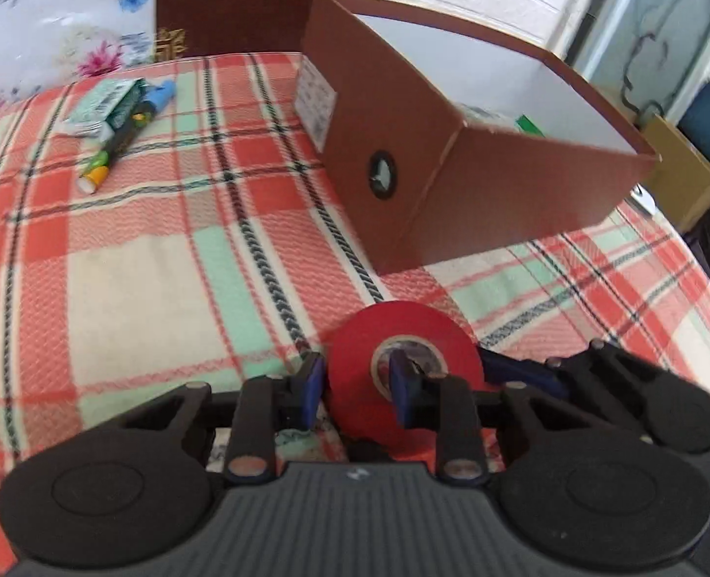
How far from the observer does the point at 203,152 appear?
22.9cm

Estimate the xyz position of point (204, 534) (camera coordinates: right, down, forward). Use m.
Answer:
(-0.023, 0.039, 0.044)

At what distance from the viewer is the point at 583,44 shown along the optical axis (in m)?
0.538

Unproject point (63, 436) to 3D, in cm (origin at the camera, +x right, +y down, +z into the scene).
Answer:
(-12.4, 6.4, 10.9)

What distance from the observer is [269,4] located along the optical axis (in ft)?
1.016

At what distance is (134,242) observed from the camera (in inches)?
6.87

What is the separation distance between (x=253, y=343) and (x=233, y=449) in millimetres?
97

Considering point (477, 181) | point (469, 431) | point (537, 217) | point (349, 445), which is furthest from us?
point (537, 217)

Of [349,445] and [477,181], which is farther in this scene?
[477,181]

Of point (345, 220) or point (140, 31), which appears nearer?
point (345, 220)

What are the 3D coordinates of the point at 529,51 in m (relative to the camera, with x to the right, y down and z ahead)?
(0.189, -0.253, 0.300)

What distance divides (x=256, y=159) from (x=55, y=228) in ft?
0.474

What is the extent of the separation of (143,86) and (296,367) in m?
0.251

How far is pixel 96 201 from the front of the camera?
0.602 feet

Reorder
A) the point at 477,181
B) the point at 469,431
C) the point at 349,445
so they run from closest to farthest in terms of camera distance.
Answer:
the point at 469,431 < the point at 349,445 < the point at 477,181

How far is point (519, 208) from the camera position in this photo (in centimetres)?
19.6

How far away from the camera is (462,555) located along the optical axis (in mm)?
42

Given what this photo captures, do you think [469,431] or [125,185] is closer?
[469,431]

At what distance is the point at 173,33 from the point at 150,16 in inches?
1.46

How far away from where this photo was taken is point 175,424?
0.074 m

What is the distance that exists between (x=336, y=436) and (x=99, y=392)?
0.346 feet

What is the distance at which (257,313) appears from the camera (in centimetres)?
17.1

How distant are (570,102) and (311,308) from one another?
35.2 centimetres
